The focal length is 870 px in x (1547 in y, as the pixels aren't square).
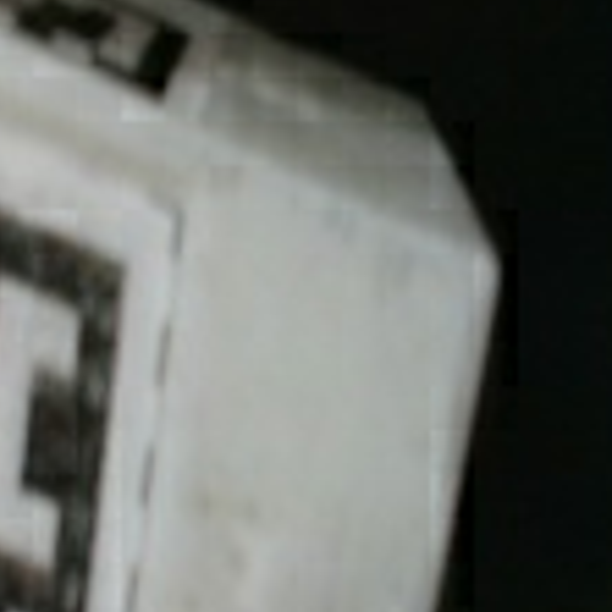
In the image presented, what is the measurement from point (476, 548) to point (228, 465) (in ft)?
0.134

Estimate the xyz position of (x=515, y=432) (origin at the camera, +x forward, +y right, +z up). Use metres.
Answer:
(0.084, 0.020, -0.007)

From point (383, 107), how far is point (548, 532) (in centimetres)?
3.2

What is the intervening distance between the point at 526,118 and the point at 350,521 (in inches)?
1.39

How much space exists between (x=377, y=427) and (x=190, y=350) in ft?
0.038

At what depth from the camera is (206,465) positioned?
0.174ft

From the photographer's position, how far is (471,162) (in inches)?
3.15

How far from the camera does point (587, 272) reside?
82mm

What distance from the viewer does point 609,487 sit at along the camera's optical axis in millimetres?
86

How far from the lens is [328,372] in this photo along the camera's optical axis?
52mm

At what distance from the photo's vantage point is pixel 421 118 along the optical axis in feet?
0.241

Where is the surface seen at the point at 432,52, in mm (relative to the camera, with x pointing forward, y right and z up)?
(78, 11, 13)

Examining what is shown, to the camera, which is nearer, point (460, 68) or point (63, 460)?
point (63, 460)

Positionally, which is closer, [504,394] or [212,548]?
[212,548]

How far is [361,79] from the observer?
0.252 ft

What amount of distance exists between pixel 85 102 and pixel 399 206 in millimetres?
19

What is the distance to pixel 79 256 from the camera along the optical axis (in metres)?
0.051

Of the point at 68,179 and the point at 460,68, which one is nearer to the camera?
the point at 68,179

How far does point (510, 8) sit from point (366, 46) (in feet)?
0.041

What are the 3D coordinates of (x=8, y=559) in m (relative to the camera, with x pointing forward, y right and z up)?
(0.054, -0.019, -0.009)

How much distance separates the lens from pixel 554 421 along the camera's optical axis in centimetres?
8.4
